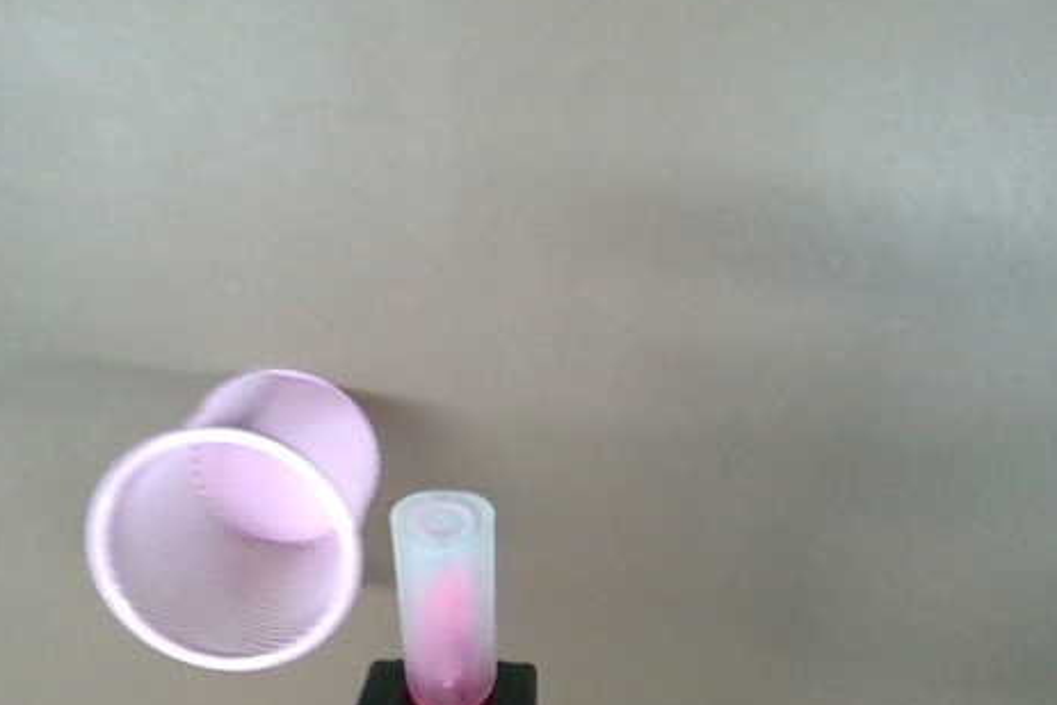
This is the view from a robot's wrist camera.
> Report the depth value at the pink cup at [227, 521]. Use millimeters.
~388 millimeters.
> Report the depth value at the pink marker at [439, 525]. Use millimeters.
~135 millimeters.
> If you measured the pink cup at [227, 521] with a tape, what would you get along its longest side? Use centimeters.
~12.2 centimeters.
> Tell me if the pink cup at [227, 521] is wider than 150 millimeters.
No.
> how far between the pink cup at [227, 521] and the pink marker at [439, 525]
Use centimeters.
~27.8 centimeters.
